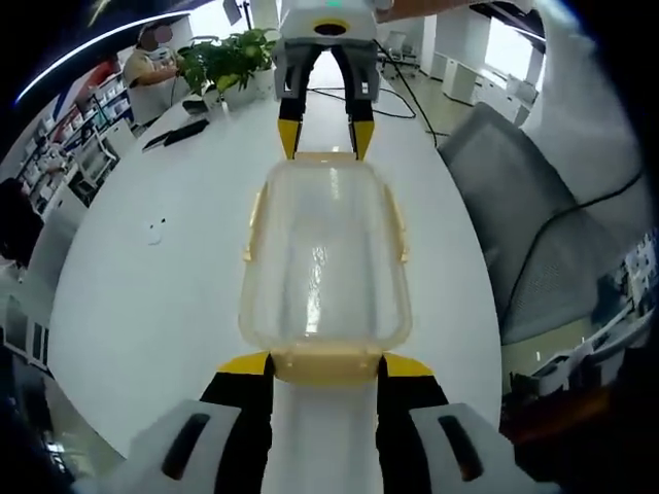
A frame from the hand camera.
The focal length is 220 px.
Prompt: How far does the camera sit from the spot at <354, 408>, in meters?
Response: About 0.202 meters

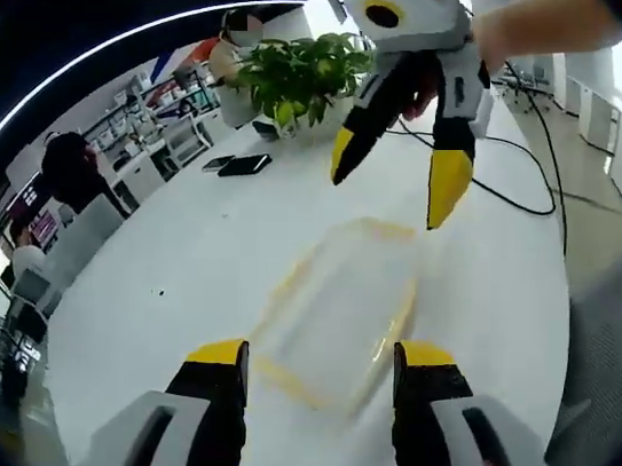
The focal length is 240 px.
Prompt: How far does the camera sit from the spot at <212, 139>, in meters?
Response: About 2.857 meters

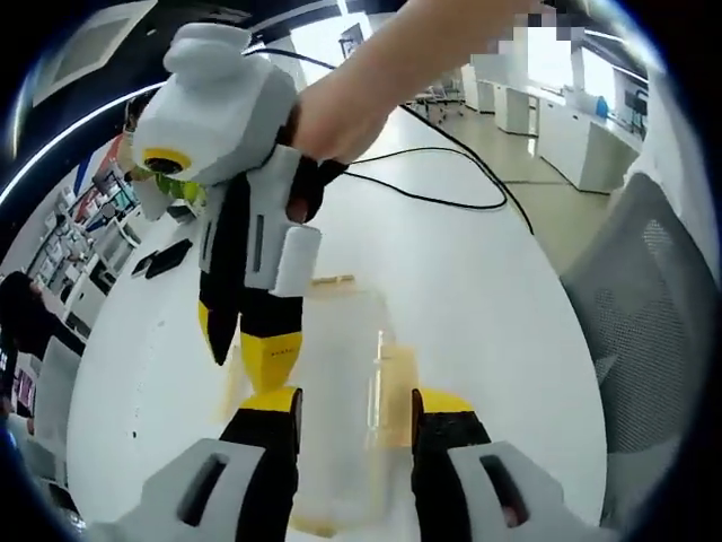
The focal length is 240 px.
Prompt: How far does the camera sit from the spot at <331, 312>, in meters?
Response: About 0.254 meters

